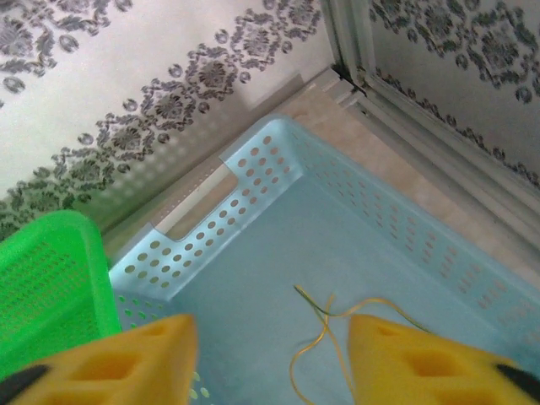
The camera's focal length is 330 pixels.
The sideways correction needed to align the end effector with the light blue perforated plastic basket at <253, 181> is 0.6 inches left.
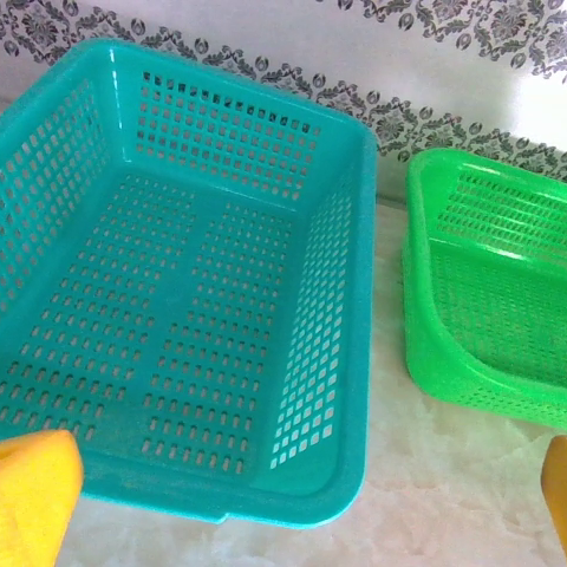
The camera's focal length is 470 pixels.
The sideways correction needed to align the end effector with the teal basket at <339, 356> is 0.7 inches right.
